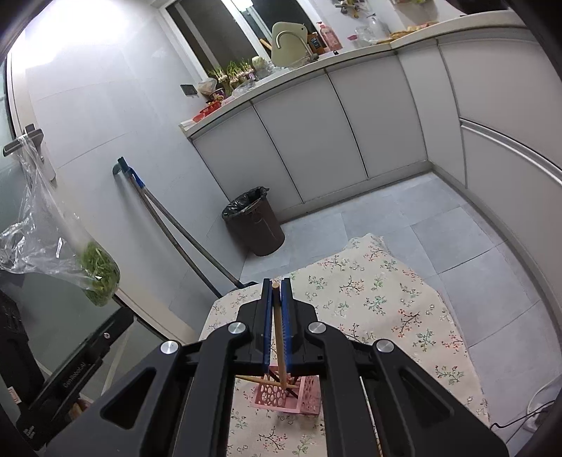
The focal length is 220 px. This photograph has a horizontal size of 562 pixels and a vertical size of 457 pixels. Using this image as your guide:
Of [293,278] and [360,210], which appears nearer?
[293,278]

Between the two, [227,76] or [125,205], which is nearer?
[125,205]

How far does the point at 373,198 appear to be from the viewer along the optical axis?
1.12 m

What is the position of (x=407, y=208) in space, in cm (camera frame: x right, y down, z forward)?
(64.1, -11.7, 92.3)

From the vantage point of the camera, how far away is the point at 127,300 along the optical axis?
0.41 meters

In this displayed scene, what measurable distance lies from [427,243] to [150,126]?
131.3 cm

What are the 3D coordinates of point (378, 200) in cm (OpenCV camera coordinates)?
(55.5, -17.5, 108.9)

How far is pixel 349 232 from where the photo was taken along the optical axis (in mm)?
1019

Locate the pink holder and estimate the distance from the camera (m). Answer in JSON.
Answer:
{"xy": [281, 397], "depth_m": 0.292}

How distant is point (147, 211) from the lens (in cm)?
69.6

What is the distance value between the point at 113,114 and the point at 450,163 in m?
1.51

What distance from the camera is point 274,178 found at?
1.18 meters

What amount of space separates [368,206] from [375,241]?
2.037 feet

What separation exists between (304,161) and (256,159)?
0.25 meters

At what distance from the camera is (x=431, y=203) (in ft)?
2.83

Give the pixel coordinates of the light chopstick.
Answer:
[279, 334]

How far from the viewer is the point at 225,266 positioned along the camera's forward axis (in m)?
1.06

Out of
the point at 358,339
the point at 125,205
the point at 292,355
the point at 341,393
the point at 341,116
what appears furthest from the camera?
the point at 341,116

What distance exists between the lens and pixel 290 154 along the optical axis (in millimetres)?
1095
